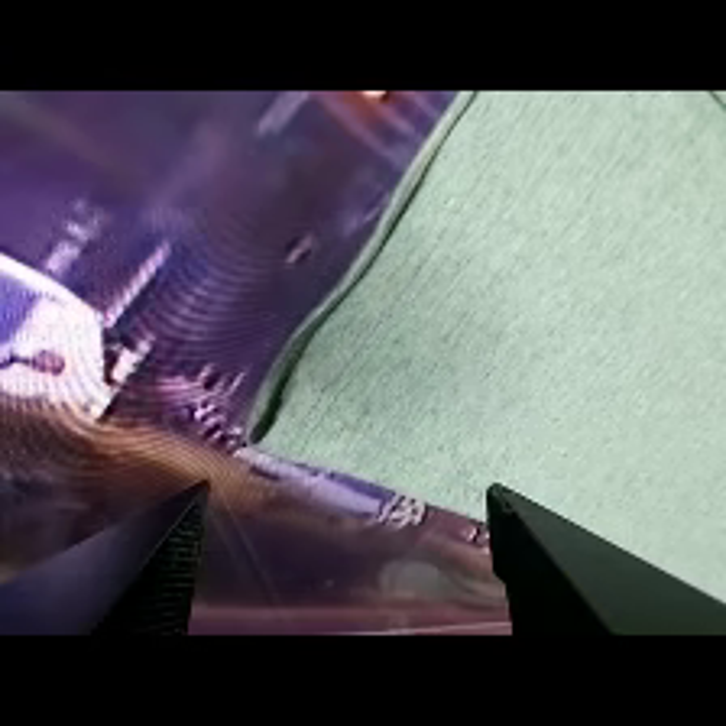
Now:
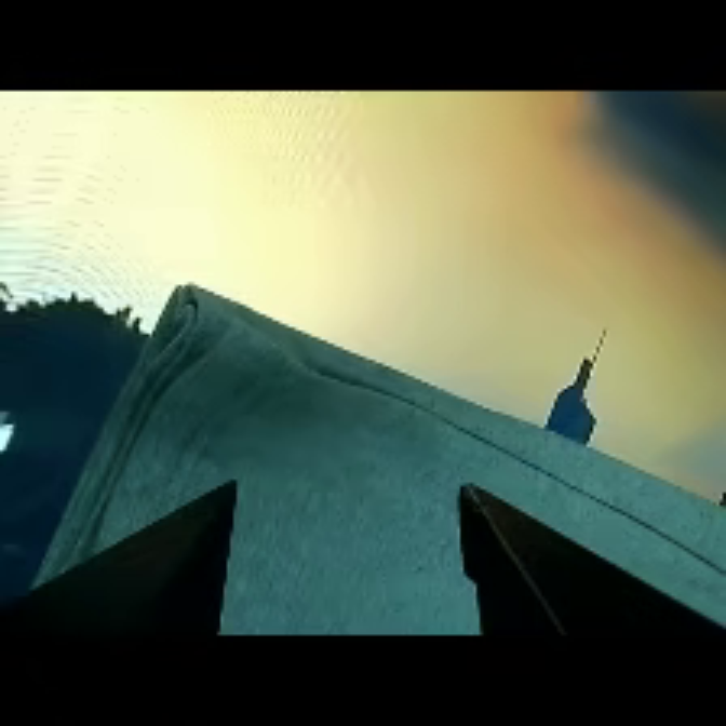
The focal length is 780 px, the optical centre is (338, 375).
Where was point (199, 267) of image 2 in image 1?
out of view
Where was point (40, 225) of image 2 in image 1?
out of view
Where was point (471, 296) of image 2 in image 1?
out of view
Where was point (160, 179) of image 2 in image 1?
out of view
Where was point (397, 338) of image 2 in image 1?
out of view
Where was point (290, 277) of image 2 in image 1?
out of view
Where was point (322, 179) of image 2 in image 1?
out of view
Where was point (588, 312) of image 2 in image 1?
out of view
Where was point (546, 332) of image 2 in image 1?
out of view
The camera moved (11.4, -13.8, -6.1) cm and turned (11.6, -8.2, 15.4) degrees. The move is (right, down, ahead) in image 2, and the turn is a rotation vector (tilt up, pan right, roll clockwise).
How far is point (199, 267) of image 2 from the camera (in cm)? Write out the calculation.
Match in image 1: out of view, so can't triangulate
Depth by eye ≈ 26.3 cm
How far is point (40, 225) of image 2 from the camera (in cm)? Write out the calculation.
Match in image 1: out of view, so can't triangulate
Depth by eye ≈ 23.9 cm
